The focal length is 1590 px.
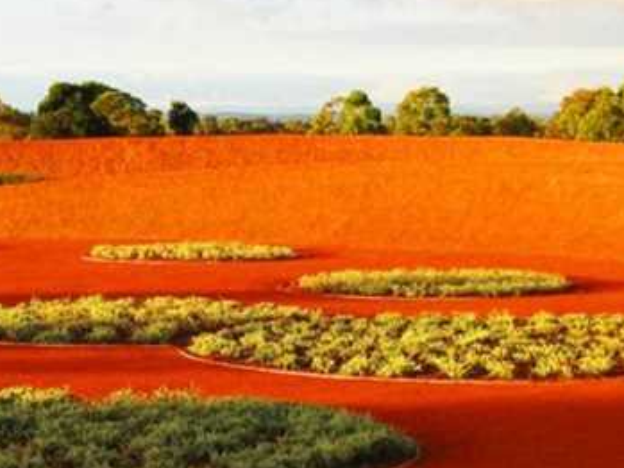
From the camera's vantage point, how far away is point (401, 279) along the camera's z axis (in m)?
22.8

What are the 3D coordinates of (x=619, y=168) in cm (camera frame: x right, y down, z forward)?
(560, -120, 2963)

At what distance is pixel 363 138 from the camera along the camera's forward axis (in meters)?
40.5

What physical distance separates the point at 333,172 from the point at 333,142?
759 cm

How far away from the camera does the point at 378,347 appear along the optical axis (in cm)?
1590

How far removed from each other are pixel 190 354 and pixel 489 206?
49.7ft

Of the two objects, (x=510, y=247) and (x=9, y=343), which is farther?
(x=510, y=247)

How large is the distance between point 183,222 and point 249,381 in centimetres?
1827

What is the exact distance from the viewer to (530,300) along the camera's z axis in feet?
69.9

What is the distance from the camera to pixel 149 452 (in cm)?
982

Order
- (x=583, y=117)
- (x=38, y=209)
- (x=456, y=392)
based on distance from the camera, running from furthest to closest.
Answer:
(x=583, y=117)
(x=38, y=209)
(x=456, y=392)

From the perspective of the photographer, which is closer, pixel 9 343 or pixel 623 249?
pixel 9 343

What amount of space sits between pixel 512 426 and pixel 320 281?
34.9 feet

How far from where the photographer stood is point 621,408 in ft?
42.2

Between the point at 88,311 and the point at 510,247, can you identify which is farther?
the point at 510,247

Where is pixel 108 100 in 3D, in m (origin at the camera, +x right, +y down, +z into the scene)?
(-8.43, -5.51, 65.48)

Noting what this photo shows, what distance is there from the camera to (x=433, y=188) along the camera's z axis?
3103 centimetres

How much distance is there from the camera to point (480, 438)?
37.3ft

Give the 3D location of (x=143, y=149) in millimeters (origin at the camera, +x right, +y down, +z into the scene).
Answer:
(-4268, -2154, 40327)

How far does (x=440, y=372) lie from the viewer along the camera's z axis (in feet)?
47.5

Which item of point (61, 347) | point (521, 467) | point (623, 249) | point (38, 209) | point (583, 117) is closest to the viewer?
point (521, 467)

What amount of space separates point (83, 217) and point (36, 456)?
23.1 m

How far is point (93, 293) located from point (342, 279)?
352 centimetres
